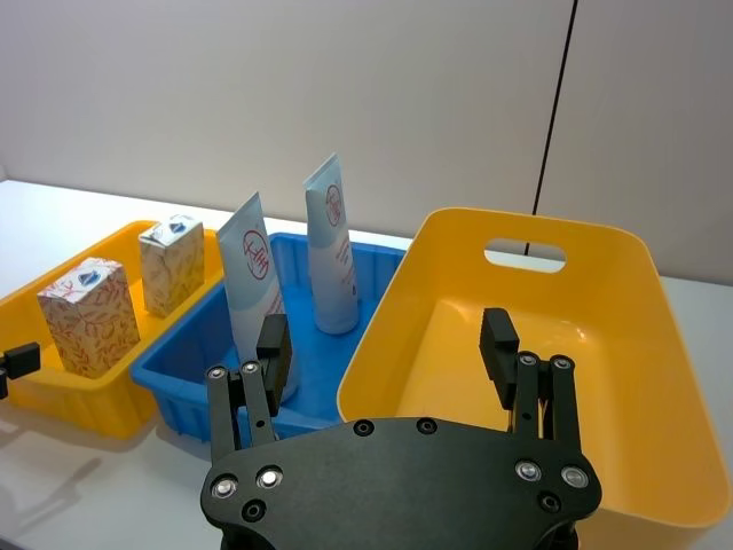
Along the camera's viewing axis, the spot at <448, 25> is 46.1 cm out.
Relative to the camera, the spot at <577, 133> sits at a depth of 47.5 cm.
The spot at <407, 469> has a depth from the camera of 10.8 cm.
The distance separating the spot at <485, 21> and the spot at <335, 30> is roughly 16.5 cm.
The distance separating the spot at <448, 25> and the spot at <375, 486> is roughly 47.6 cm.
